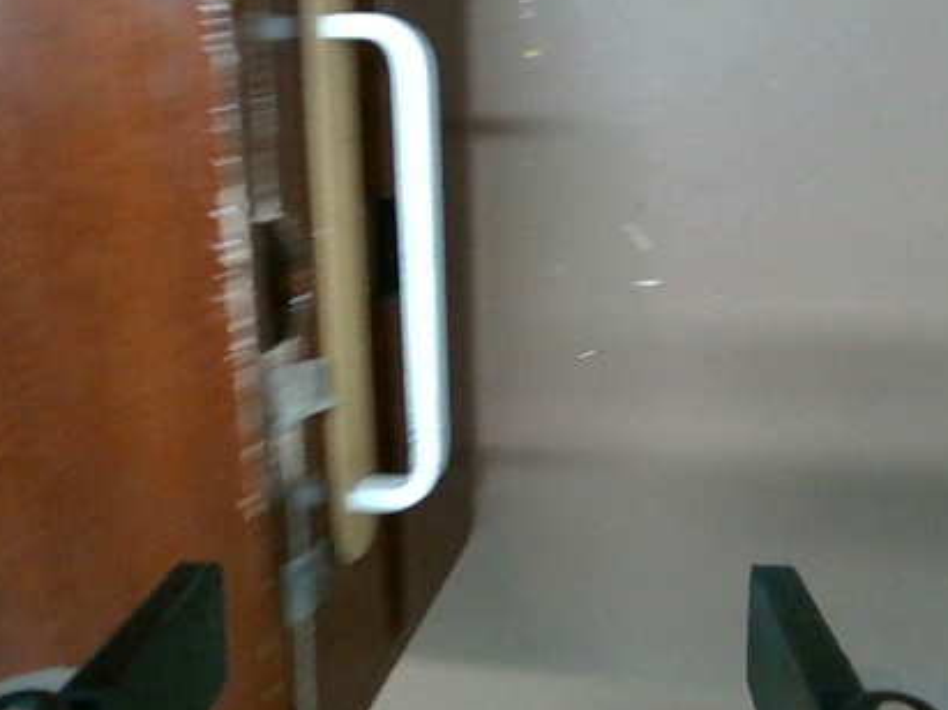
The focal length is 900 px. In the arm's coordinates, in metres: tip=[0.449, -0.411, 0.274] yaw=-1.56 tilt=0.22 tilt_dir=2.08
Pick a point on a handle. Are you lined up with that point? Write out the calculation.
Handle: pixel (402, 42)
Spot straight below the gripper: (636, 267)
Gap right in the picture ≈ -0.057 m
Gap up in the picture ≈ 0.103 m
Picture right, in the arm's axes = (cos(yaw), sin(yaw)) = (cos(-1.56), sin(-1.56)) = (0.011, -1.000)
Picture up, in the arm's axes = (-sin(yaw), cos(yaw)) = (1.000, 0.011)
Move = gap right · picture right + gap up · picture up = -0.057 · (0.011, -1.000) + 0.103 · (1.000, 0.011) = (0.102, 0.058) m
Target = tip + move = (0.449, -0.411) + (0.102, 0.058) = (0.551, -0.353) m
Length of the move = √(0.102² + 0.058²) = 0.117 m
Lined up (within 0.02 m)? 0.117 ≥ 0.02, so no
